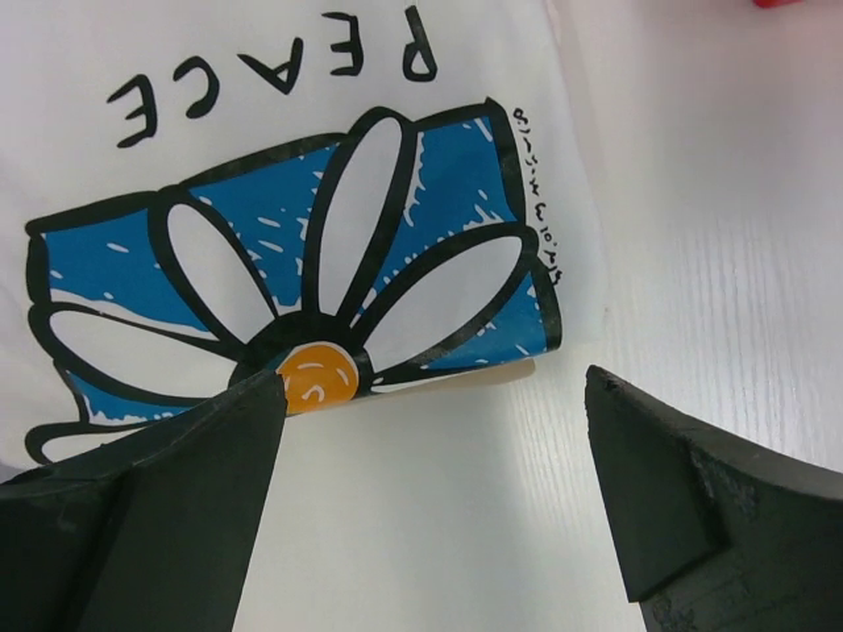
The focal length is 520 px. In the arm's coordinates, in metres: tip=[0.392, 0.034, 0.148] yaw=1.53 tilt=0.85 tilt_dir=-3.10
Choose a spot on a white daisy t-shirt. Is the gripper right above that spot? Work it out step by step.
White daisy t-shirt: at (329, 194)
Going straight down, the gripper lands at: (450, 356)
Gap right in the image ≈ -0.048 m
Gap up in the image ≈ 0.067 m
Image right, in the arm's axes = (cos(yaw), sin(yaw)) = (cos(1.53), sin(1.53)) = (0.041, 0.999)
Image up, in the arm's axes = (-sin(yaw), cos(yaw)) = (-0.999, 0.041)
Move = gap right × image right + gap up × image up = -0.048 × (0.041, 0.999) + 0.067 × (-0.999, 0.041) = (-0.069, -0.045) m
New position = tip + move = (0.392, 0.034) + (-0.069, -0.045) = (0.323, -0.011) m
Distance to move = √((-0.069)² + (-0.045)²) = 0.082 m
Lined up (within 0.02 m)? 0.082 ≥ 0.02, so no
